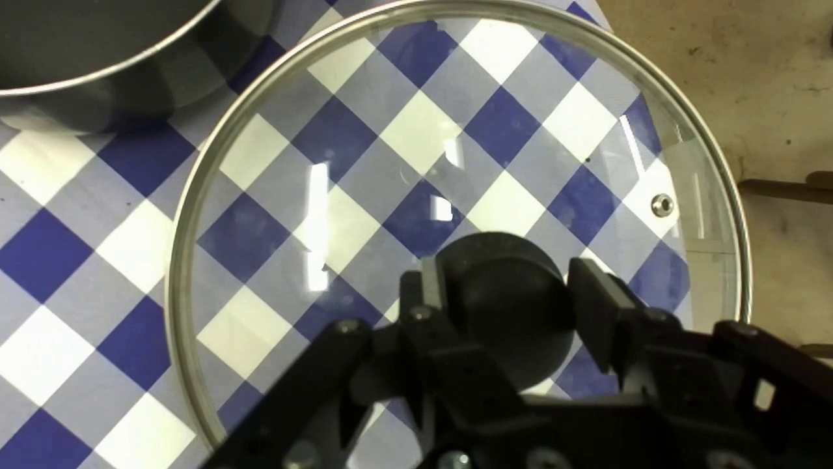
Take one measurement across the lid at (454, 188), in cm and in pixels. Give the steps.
Real size ~ 22.9 cm
Edge pixels: (172, 255), (707, 129)
Size in pixels = sqrt((707 - 172)**2 + (255 - 129)**2) = 550 px
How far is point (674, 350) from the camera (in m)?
0.104
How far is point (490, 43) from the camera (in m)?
0.331
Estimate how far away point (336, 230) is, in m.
0.311
